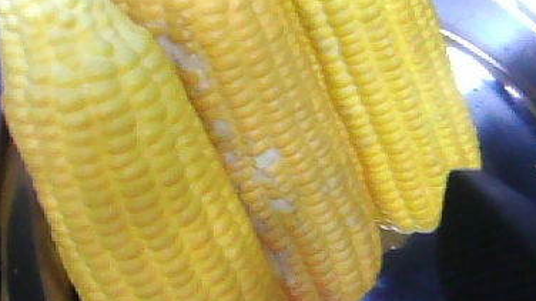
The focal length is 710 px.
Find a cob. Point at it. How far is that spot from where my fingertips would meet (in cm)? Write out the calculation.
Where the fingertips would meet: pixel (218, 224), depth ≈ 12.0 cm
Cob: pixel (178, 287), depth ≈ 16.8 cm
Ahead = object depth - fingertip depth = 16.8 - 12.0 = 4.8 cm
Right of the fingertips ≈ -0.9 cm
Down from the fingertips ≈ 2.7 cm
Total distance = sqrt(ahead^2 + right^2 + down^2) = sqrt(4.8^2 + (-0.9)^2 + 2.7^2) = 5.6 cm
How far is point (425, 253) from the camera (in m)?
0.28
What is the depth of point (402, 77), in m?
0.22
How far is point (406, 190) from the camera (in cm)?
23.3
